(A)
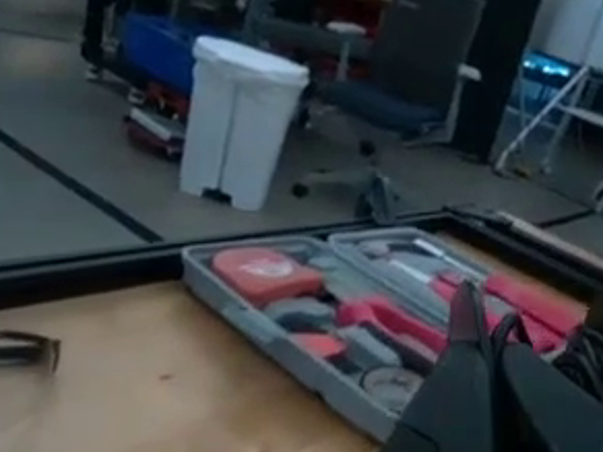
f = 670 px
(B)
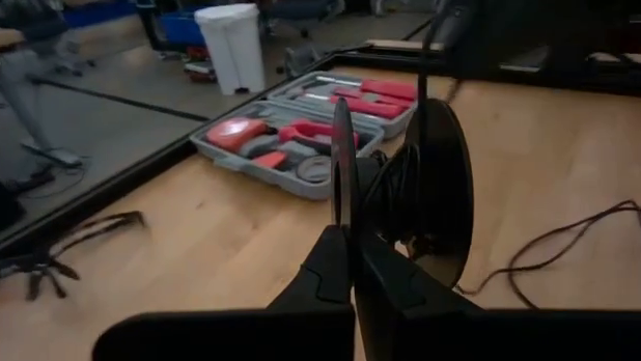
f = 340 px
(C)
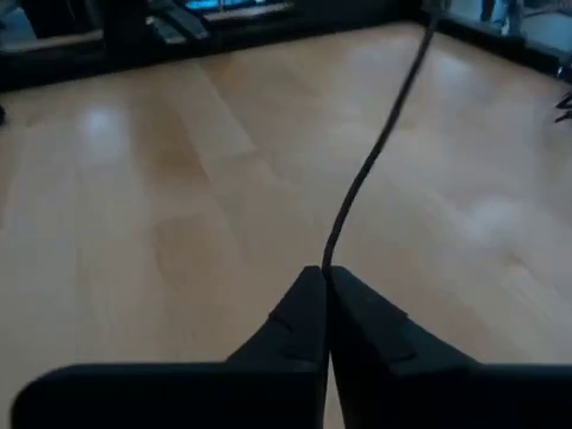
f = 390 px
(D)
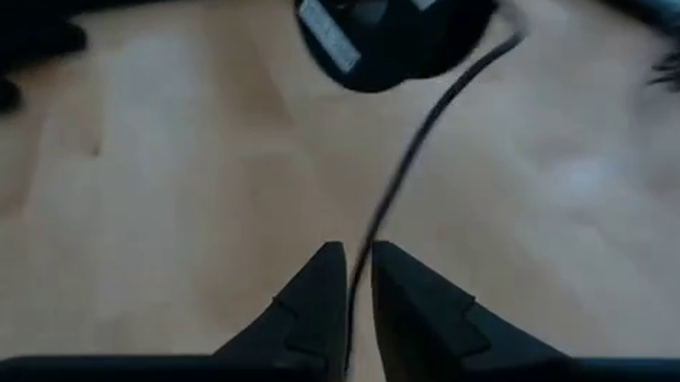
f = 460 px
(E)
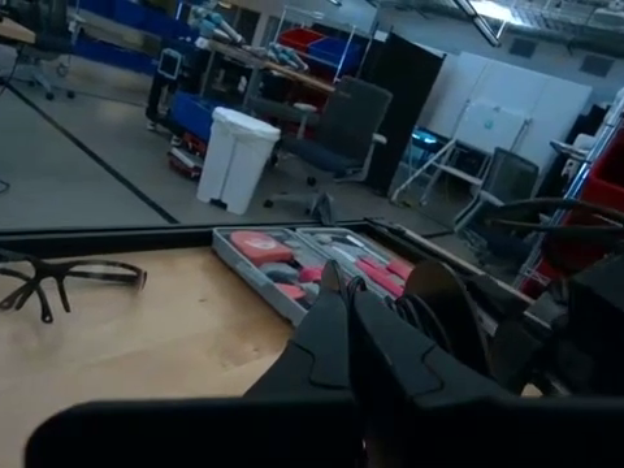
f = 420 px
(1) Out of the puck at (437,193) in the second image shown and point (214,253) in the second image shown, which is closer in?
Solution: The puck at (437,193) in the second image shown, by the look of it.
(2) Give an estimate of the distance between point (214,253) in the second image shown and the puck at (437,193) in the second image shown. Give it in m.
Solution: Around 0.22m, point to point.
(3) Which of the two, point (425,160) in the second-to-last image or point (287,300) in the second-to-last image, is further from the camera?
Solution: It would be point (425,160) in the second-to-last image.
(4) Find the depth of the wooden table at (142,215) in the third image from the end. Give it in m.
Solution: Close to 0.24m.
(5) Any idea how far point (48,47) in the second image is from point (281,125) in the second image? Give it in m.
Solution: ~4.48m
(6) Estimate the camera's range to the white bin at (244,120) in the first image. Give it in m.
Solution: The white bin at (244,120) in the first image sits about 2.71m away.
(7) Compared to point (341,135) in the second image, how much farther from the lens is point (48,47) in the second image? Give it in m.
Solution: It's 3.49m deeper.
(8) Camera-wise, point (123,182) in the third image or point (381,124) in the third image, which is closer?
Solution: point (123,182) in the third image
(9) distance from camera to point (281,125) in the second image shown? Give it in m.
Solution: Around 0.42m.
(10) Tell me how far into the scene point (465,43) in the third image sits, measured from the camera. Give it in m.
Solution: That's 0.45m.
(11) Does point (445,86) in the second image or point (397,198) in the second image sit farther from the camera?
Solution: Point (445,86) in the second image, it's more distant.
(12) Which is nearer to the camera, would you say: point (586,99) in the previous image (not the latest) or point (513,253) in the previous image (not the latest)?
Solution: I'd say point (513,253) in the previous image (not the latest).
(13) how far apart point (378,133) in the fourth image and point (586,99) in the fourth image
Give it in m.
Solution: My estimate is 0.16m.
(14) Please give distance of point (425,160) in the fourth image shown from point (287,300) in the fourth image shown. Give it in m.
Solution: Somewhere around 0.23m.
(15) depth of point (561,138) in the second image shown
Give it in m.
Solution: It's about 0.37m away.
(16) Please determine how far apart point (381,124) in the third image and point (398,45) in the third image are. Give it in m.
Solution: They're about 0.19m apart.
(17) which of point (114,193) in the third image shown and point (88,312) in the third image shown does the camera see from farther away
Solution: Farther: point (114,193) in the third image shown
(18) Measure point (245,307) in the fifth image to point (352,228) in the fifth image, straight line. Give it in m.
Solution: My estimate is 0.36m.
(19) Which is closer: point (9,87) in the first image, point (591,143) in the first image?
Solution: I'd say point (9,87) in the first image.
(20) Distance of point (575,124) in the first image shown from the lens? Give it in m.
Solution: It's 4.40m away.
